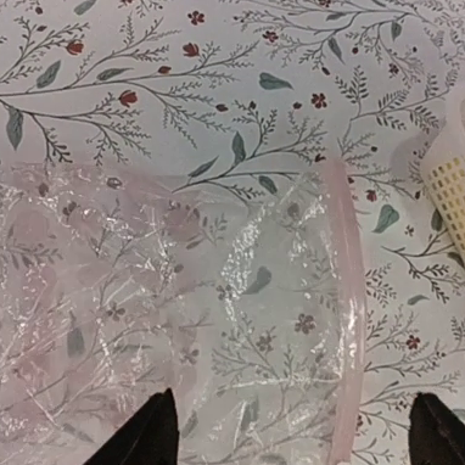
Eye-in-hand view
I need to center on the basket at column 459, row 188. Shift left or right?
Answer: right
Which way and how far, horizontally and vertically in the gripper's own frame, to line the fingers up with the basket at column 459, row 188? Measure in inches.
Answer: 5.4 to the right / 1.6 down
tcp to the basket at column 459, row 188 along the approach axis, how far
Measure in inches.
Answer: 9.5
